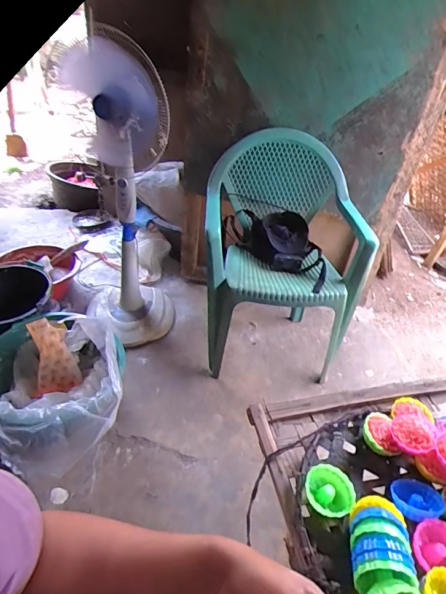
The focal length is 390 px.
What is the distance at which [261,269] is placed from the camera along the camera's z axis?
145.7cm

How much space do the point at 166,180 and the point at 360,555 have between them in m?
1.789

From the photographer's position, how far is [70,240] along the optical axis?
7.139 ft

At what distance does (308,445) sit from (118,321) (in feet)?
4.018

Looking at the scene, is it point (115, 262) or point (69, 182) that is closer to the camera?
point (115, 262)

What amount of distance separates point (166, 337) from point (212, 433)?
0.489m

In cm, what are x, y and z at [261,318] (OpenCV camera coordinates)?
(18.2, 10.1, 187.2)

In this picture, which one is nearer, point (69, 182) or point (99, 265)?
point (99, 265)

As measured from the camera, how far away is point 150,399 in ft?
4.686

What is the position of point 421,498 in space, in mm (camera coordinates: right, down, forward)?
(252, 255, 499)

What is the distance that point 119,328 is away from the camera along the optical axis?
162.5cm

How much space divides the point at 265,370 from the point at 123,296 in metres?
0.674

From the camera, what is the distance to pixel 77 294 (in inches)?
71.82

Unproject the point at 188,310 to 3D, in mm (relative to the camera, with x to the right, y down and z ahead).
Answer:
(-154, 60, 1785)

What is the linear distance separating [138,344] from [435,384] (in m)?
1.176

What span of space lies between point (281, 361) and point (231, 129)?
940 mm

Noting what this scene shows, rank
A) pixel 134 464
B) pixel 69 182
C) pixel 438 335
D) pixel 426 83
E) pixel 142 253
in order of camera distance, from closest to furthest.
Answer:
pixel 134 464 < pixel 426 83 < pixel 438 335 < pixel 142 253 < pixel 69 182

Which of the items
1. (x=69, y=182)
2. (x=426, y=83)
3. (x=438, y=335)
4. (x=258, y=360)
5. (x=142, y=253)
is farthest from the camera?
(x=69, y=182)

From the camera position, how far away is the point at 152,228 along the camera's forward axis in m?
1.994

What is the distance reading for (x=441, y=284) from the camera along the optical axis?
2.321 m

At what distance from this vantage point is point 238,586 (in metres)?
0.351

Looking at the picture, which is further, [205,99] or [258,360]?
[258,360]

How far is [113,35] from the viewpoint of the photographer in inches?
42.00
